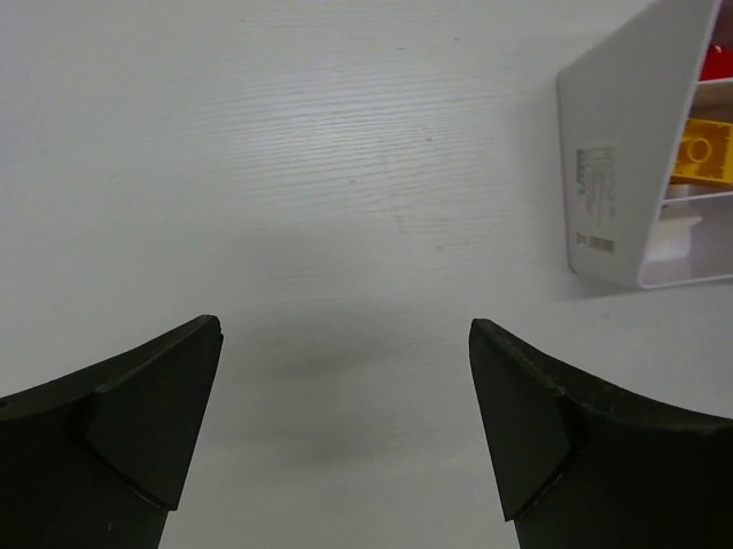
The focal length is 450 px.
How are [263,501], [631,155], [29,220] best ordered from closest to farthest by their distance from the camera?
1. [631,155]
2. [29,220]
3. [263,501]

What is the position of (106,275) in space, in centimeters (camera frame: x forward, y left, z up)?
(29.0, 17.1, -0.1)

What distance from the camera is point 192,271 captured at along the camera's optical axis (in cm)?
29.5

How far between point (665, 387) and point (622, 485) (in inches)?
13.32

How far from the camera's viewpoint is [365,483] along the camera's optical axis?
321mm

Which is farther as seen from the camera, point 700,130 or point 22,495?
point 700,130

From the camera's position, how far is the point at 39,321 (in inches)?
11.36

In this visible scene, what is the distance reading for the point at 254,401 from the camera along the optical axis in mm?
308

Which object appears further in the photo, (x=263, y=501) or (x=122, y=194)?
(x=263, y=501)

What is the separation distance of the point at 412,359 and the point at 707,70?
237mm

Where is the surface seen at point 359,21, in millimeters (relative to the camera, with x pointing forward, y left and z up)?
(290, 5, 164)

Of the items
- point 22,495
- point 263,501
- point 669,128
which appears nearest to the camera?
point 22,495

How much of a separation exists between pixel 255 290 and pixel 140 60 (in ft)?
0.532

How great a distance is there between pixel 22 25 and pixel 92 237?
0.438 feet

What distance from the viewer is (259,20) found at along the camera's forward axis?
0.284 metres

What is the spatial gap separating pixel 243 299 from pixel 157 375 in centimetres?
19.8

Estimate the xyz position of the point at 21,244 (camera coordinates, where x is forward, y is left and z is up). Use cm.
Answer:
(28.3, 22.2, 1.9)

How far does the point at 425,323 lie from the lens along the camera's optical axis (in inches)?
12.36

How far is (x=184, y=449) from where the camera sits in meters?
0.121

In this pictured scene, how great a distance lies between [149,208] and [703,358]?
411mm

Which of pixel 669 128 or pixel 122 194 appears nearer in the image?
pixel 669 128

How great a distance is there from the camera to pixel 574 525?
0.255 ft

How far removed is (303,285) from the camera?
303 mm
